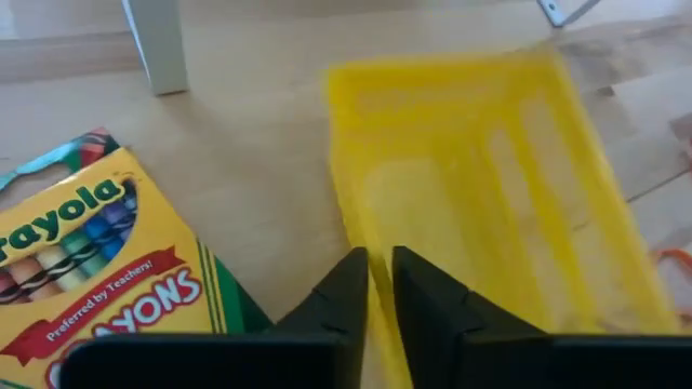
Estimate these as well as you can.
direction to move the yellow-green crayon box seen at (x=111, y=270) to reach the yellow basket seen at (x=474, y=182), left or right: right
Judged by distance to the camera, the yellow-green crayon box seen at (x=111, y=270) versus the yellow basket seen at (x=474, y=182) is closer.
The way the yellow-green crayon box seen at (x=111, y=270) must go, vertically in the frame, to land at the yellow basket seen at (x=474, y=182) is up.
